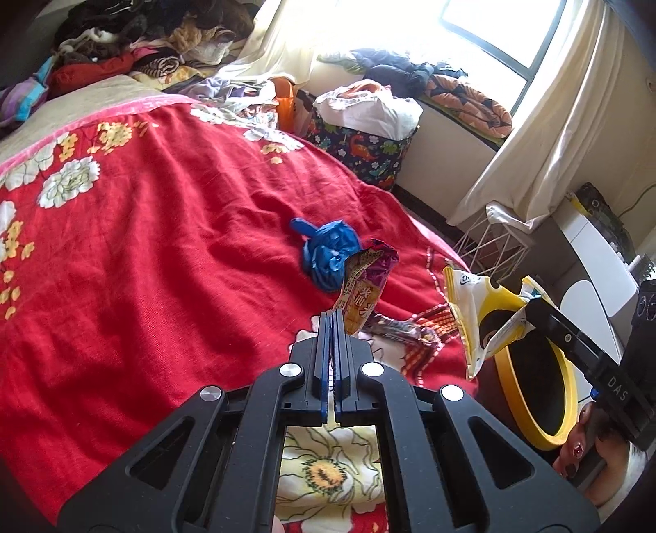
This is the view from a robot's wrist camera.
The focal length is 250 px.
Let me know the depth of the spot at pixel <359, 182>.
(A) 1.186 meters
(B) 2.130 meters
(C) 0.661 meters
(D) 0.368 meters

(D) 0.368 meters

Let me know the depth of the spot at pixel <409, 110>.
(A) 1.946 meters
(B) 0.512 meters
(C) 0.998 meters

(C) 0.998 meters

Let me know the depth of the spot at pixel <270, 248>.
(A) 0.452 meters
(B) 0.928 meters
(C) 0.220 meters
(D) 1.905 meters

(C) 0.220 meters

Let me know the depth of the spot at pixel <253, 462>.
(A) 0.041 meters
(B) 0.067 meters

(A) 0.041 meters

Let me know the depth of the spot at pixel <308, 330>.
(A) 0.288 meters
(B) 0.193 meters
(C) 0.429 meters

(B) 0.193 meters

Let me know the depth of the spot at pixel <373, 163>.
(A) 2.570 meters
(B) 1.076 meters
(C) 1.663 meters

(B) 1.076 meters

